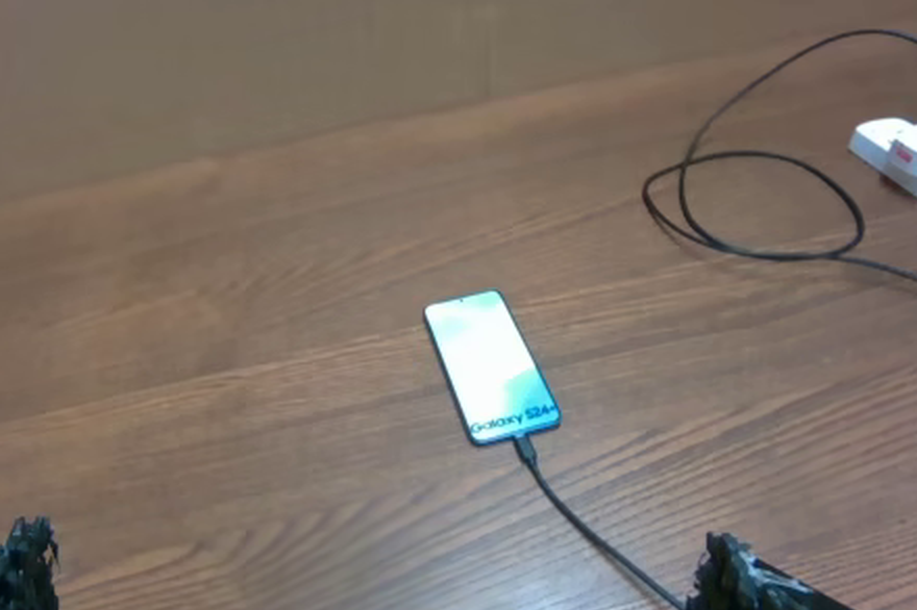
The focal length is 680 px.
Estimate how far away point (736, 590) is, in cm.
8.6
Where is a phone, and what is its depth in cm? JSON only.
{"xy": [501, 392], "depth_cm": 56.2}
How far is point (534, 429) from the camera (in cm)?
53.7
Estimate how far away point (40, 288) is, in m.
0.73
